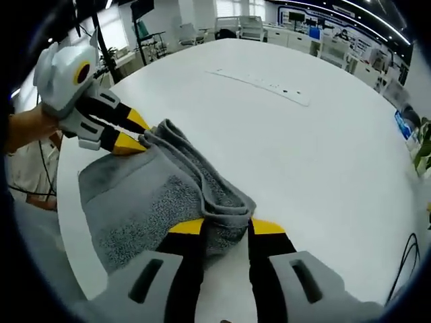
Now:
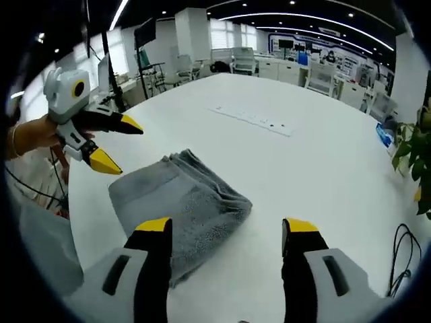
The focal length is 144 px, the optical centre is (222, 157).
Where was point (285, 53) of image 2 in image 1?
[295, 26]
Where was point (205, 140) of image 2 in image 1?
[200, 107]
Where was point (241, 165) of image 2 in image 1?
[245, 139]
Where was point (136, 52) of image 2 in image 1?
[133, 24]
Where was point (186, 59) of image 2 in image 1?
[190, 28]
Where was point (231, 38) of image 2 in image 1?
[238, 8]
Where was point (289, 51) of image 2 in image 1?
[299, 24]
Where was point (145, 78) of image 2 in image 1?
[144, 49]
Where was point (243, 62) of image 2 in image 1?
[250, 31]
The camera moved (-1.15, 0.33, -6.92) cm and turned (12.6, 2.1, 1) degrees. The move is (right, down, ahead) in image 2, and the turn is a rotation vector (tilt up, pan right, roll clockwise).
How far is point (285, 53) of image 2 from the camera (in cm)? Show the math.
Match in image 1: (295, 26)
Lens distortion: too large to triangulate
Depth ≈ 389.2 cm
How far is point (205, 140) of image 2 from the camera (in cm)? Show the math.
Match in image 1: (200, 107)
Lens distortion: small
With the camera's turn undone = (200, 107) rotated by (-12.6, -2.1, -1) degrees = (195, 141)
Shift in x = 195 − 205 = -10 px
Pixels from centre = 195 − 222 = -27 px
Depth = (focal length × move right − pixels from centre × move ahead) ÷ shift = (144 × (-1.15) − (-27) × (-6.92)) ÷ (-10) = (-165.6 − 186.84) ÷ (-10) = -352.44 ÷ (-10) = 35.2 cm
